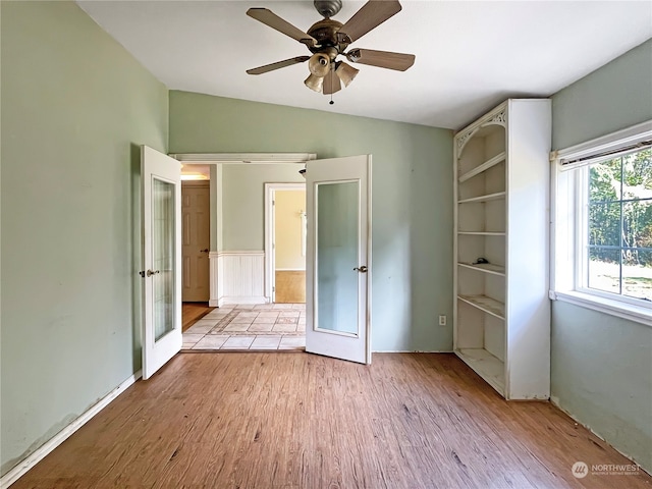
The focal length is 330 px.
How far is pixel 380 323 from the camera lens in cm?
352

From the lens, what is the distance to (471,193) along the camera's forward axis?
345 cm

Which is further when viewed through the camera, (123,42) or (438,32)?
(123,42)

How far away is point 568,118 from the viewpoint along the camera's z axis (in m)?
2.36

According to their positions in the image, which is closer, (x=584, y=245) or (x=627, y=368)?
(x=627, y=368)

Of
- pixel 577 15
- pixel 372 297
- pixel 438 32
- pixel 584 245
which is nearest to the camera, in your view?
pixel 577 15

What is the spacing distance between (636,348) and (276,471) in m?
2.13

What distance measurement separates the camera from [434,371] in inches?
120

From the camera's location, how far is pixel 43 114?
74.6 inches

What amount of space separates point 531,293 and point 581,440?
3.20ft

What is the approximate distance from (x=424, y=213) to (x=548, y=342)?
1.61 m

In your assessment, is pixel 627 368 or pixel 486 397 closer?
pixel 627 368

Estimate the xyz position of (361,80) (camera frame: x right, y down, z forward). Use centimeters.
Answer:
(29, -135, 270)

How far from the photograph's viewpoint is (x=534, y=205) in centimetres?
253

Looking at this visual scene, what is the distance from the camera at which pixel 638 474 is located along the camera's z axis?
1.76 m

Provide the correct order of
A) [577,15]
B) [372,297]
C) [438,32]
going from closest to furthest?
[577,15]
[438,32]
[372,297]

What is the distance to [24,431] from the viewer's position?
1.79 meters

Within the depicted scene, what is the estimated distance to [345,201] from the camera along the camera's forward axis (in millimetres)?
3363

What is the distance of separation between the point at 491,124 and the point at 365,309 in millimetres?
2001

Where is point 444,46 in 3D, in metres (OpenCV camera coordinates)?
(0.76, -1.28, 2.11)

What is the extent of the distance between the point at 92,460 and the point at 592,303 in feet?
10.4

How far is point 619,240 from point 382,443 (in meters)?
1.97

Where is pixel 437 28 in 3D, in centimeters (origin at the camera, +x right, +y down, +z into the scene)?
(66, -128, 195)
